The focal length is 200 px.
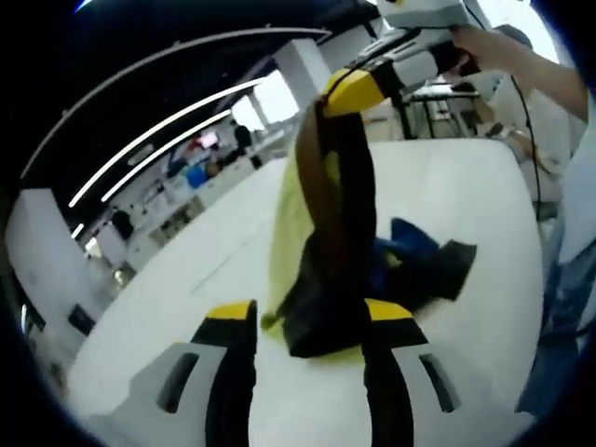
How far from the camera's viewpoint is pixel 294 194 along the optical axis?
142 millimetres

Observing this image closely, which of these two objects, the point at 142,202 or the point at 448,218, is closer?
the point at 448,218

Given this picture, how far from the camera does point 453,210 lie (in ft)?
0.85

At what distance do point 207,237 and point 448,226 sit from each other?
0.67 metres

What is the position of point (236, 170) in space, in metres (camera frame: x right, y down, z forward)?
(-0.879, -0.589, 2.296)

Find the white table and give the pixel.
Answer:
(484, 205)

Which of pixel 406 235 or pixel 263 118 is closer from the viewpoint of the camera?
pixel 406 235

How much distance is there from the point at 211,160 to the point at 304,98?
2807mm

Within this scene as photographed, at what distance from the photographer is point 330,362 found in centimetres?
17.2

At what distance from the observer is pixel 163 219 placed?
1828 mm

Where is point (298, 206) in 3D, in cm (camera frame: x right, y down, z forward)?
(-0.6, -0.9, 14.2)

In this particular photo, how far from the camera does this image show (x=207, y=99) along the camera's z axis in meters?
4.08

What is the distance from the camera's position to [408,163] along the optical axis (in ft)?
1.48

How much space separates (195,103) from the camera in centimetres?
389.5

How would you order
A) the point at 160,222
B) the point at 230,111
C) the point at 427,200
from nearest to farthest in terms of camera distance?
the point at 427,200 < the point at 160,222 < the point at 230,111

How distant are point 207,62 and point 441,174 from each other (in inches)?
174.54

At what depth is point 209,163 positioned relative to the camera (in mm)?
2159

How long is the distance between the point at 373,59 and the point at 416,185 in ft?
1.01
